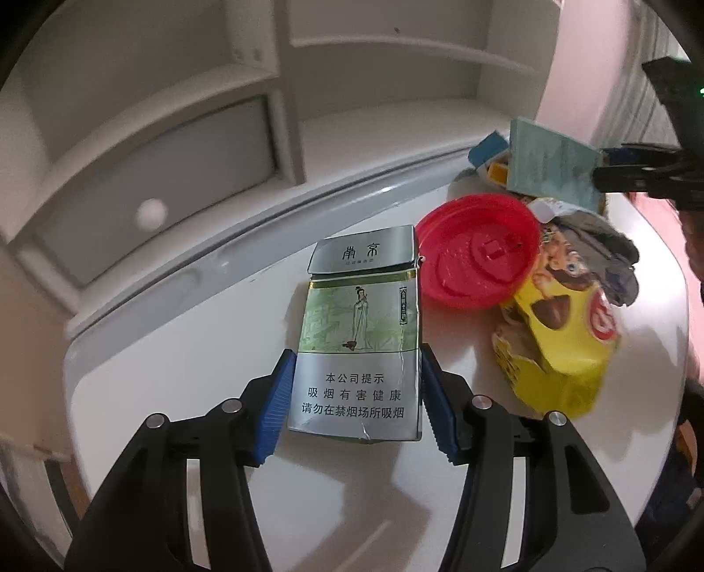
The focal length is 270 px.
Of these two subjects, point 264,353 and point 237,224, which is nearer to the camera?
point 264,353

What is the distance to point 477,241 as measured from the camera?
0.15m

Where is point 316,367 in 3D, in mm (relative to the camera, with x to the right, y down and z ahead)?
(-16, 35, 112)

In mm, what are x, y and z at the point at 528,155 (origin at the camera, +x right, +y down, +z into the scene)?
(121, -90, 142)

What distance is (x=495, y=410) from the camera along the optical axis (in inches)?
2.67

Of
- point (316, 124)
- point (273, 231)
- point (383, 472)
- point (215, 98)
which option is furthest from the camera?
point (316, 124)

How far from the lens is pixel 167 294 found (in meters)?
0.17

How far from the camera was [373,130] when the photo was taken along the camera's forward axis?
29.7cm

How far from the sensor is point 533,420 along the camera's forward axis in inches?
2.61

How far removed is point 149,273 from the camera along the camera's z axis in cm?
17.3

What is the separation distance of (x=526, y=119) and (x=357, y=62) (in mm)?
352

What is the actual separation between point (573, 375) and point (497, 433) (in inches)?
2.67

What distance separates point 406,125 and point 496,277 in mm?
279

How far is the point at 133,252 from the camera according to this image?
18.4cm

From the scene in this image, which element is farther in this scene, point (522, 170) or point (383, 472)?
point (522, 170)

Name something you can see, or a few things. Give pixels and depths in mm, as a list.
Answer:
- white desk (176,352): 141 mm
- yellow snack bag (559,348): 98 mm
- cigarette pack (359,335): 113 mm
- red lid (478,253): 144 mm

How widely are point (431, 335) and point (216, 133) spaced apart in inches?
8.19

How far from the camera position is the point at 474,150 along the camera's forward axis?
0.22 metres
